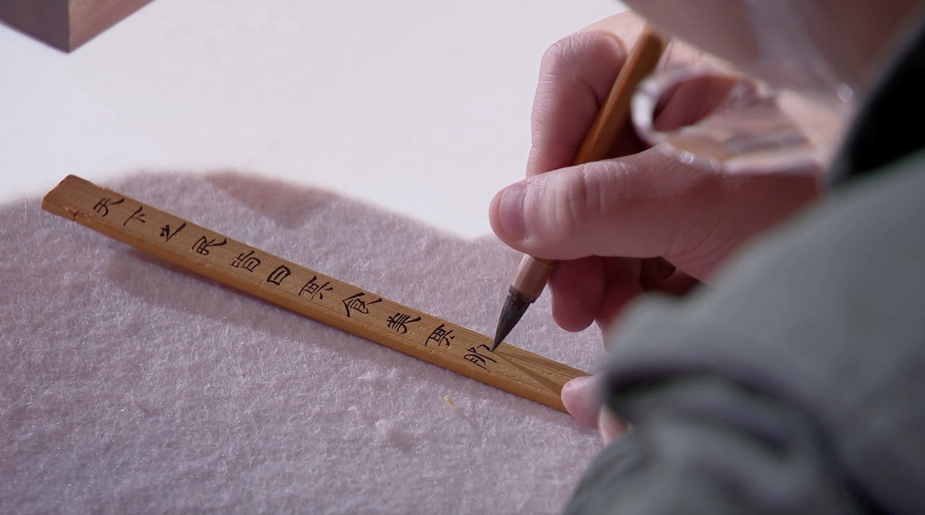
(1) Give the depth of the bamboo slip seen at (312,291) relative to the camera. Use meters. Just the number.
Solution: 0.314
(2) How broad is the bamboo slip seen at (312,291) (meters)? Just the number.
Solution: 0.013
